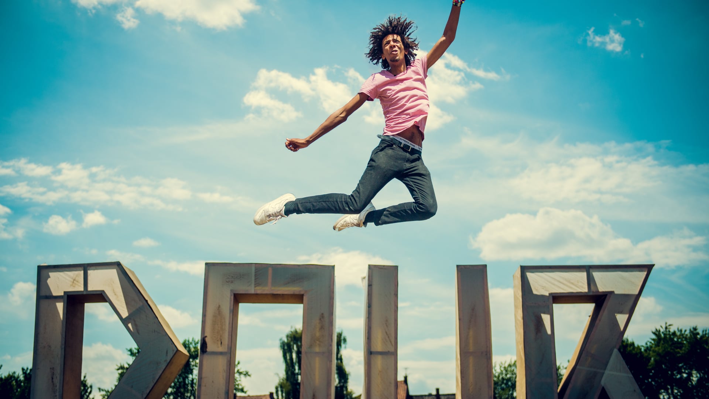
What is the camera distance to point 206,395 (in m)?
9.30

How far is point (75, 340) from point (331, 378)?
15.6 feet

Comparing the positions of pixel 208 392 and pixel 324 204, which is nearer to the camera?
pixel 324 204

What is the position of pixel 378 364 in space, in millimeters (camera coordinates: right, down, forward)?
(396, 2738, 9531)

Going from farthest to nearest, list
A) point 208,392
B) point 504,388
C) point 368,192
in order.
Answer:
point 504,388 > point 208,392 > point 368,192

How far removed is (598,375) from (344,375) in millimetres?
30585

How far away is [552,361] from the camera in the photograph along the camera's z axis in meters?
9.60

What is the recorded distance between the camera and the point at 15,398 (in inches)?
1463

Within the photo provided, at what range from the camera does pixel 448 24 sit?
264 inches

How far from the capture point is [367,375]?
9438 mm

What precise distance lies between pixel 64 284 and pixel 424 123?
7496mm

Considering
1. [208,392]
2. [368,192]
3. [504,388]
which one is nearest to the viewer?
[368,192]

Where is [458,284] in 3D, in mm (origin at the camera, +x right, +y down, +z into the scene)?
(1789, 1454, 9844)

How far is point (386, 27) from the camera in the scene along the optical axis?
23.9 ft

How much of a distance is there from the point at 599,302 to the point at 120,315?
28.0 ft

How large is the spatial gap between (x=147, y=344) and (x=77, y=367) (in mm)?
1644

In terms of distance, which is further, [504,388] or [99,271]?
[504,388]

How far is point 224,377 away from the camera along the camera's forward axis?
9344mm

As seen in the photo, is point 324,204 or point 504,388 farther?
point 504,388

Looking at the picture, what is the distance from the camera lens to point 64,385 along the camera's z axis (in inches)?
389

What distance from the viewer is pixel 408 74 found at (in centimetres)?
662

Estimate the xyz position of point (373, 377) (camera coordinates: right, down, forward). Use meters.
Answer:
(0.31, 2.92, 9.45)

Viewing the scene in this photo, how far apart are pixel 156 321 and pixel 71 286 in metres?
1.78
